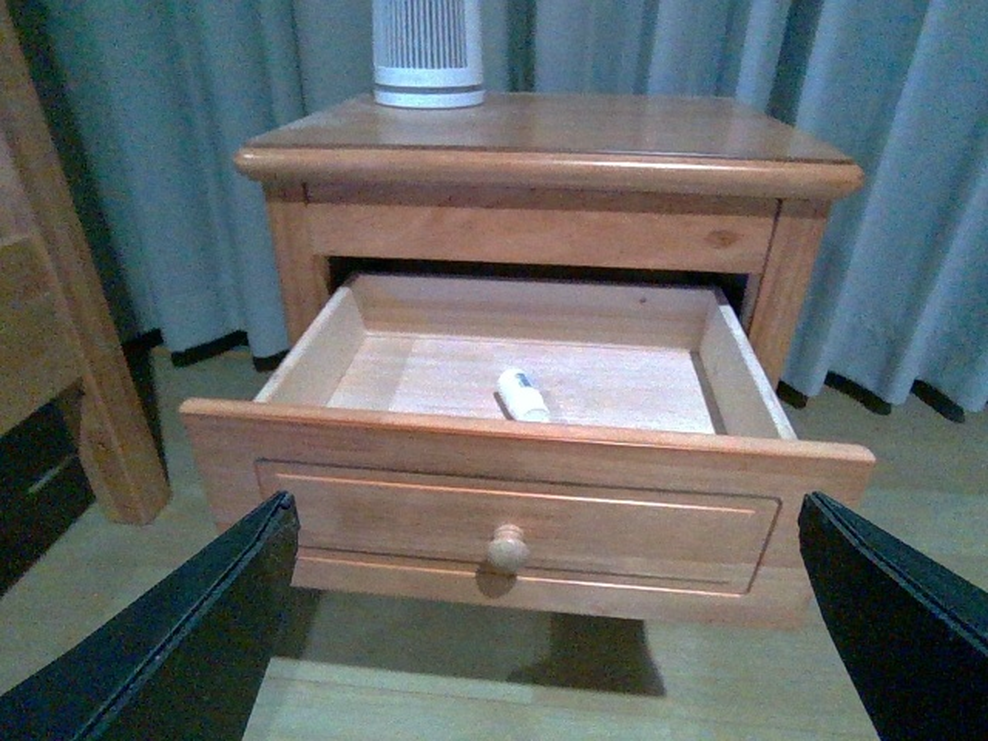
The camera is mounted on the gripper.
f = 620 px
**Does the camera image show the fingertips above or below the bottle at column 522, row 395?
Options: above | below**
below

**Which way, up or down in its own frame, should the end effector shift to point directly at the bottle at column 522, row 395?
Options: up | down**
down

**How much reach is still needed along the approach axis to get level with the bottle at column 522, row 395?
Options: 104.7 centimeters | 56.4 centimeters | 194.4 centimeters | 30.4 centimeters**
30.4 centimeters

